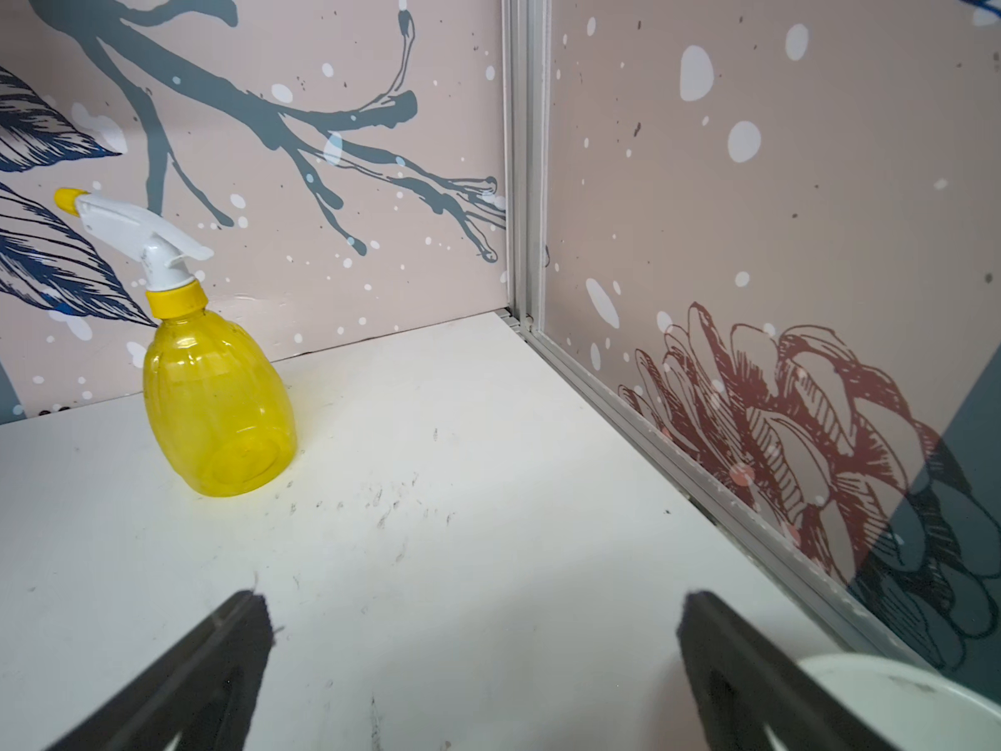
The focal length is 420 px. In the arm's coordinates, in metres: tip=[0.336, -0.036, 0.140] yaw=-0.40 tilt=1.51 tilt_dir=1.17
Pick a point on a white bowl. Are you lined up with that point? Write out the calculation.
White bowl: at (912, 708)
Going straight down, the gripper lands: below the picture
Gap right in the picture ≈ 0.148 m
Gap up in the picture ≈ 0.016 m
Picture right, in the arm's axes = (cos(yaw), sin(yaw)) = (cos(-0.40), sin(-0.40)) = (0.921, -0.389)
Picture up, in the arm's axes = (-sin(yaw), cos(yaw)) = (0.389, 0.921)
Move = gap right × picture right + gap up × picture up = 0.148 × (0.921, -0.389) + 0.016 × (0.389, 0.921) = (0.143, -0.043) m
Goal = tip + move = (0.336, -0.036) + (0.143, -0.043) = (0.479, -0.079) m
Length of the move = √(0.143² + (-0.043)²) = 0.149 m
Lined up (within 0.02 m)? 0.149 ≥ 0.02, so no
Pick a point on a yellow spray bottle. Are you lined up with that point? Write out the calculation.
Yellow spray bottle: at (221, 417)
Going straight down, the gripper lands: below the picture
Gap right in the picture ≈ -0.173 m
Gap up in the picture ≈ 0.171 m
Picture right, in the arm's axes = (cos(yaw), sin(yaw)) = (cos(-0.40), sin(-0.40)) = (0.921, -0.389)
Picture up, in the arm's axes = (-sin(yaw), cos(yaw)) = (0.389, 0.921)
Move = gap right × picture right + gap up × picture up = -0.173 × (0.921, -0.389) + 0.171 × (0.389, 0.921) = (-0.093, 0.225) m
Goal = tip + move = (0.336, -0.036) + (-0.093, 0.225) = (0.243, 0.189) m
Length of the move = √((-0.093)² + 0.225²) = 0.243 m
Lined up (within 0.02 m)? 0.243 ≥ 0.02, so no
